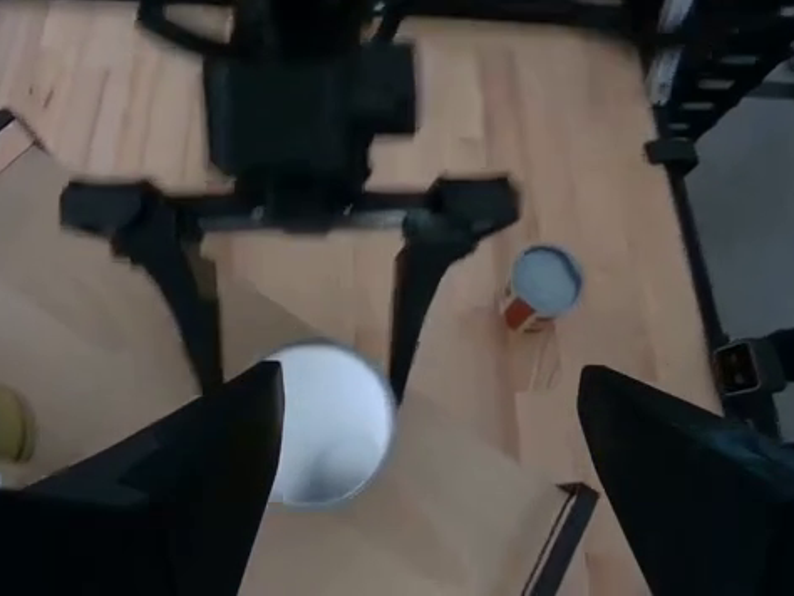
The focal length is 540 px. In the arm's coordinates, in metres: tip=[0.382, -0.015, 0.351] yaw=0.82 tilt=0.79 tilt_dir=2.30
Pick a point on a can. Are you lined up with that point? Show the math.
Can: pixel (545, 283)
Spot straight below the gripper: (382, 495)
Offset right in the image ~ 0.144 m
Offset up in the image ~ 0.180 m
Image right, in the arm's axes = (cos(yaw), sin(yaw)) = (cos(0.82), sin(0.82)) = (0.682, 0.731)
Image up, in the arm's axes = (-sin(yaw), cos(yaw)) = (-0.731, 0.682)
Move = offset right * image right + offset up * image up = 0.144 * (0.682, 0.731) + 0.180 * (-0.731, 0.682) = (-0.033, 0.228) m
New position = tip + move = (0.382, -0.015) + (-0.033, 0.228) = (0.349, 0.213) m
Length of the move = sqrt((-0.033)**2 + 0.228**2) = 0.230 m
Lined up (within 0.02 m)? 0.230 >= 0.02, so no
